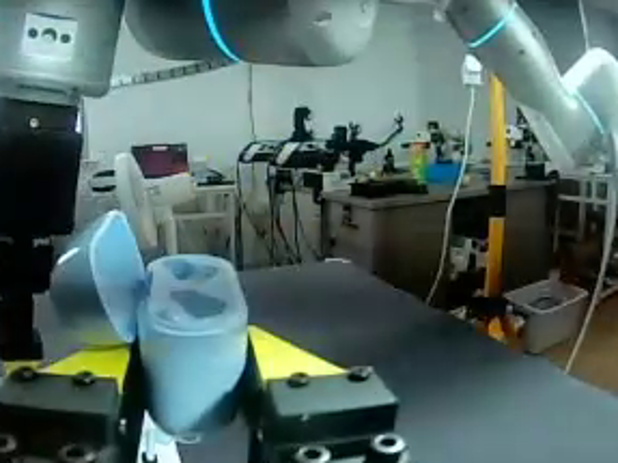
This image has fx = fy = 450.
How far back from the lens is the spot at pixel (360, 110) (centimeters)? About 299.3 cm
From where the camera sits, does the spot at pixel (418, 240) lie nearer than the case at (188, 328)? No
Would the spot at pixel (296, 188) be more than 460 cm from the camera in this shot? No
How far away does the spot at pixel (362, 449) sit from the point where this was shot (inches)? About 3.2 in
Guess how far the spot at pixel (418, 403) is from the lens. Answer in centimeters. About 35.1 cm
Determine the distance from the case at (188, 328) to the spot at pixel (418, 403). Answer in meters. About 0.306 m
